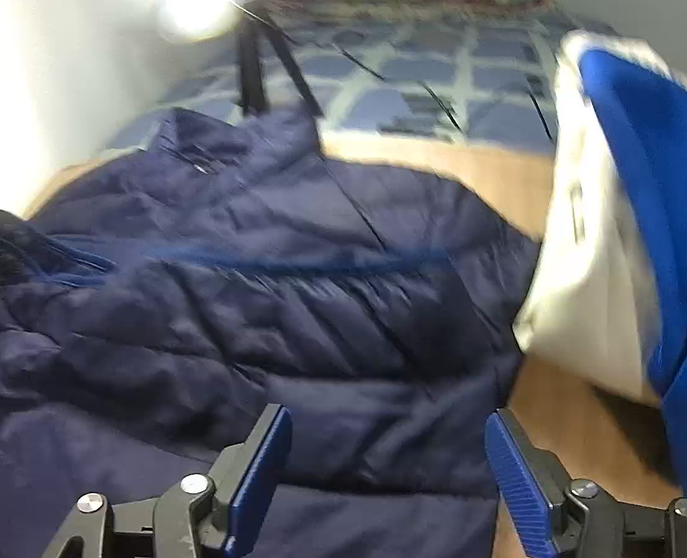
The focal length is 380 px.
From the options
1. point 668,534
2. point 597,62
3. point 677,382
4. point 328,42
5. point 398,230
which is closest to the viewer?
point 668,534

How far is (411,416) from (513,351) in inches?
2.51

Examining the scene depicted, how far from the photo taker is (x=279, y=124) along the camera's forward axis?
351 millimetres

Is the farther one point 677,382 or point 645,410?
point 645,410

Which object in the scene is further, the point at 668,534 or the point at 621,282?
the point at 621,282

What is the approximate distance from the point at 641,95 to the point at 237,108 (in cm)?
51.5

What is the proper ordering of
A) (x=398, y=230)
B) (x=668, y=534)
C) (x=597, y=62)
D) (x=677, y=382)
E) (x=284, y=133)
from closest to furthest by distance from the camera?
(x=668, y=534), (x=677, y=382), (x=597, y=62), (x=398, y=230), (x=284, y=133)

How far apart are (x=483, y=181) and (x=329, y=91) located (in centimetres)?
29.1

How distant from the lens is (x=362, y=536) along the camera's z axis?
0.135m

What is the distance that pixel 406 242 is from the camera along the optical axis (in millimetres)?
246

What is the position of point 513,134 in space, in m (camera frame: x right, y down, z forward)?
(0.183, -0.164, 0.372)

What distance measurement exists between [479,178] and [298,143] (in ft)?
0.533

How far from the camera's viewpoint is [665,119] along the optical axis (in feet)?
0.459

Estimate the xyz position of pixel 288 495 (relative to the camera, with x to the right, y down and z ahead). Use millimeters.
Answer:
(-28, 100, 157)

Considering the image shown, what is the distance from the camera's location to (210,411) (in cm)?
18.1

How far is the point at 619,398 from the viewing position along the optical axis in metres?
0.175

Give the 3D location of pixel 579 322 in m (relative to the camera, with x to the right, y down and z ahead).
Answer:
(0.107, 0.018, 0.149)

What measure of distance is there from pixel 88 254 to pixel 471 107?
0.451 meters

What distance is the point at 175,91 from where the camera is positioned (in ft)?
2.145

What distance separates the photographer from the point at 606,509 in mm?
54

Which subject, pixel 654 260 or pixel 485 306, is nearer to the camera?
pixel 654 260

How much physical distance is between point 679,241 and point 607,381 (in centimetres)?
7.8

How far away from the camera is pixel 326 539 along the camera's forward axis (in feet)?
0.445
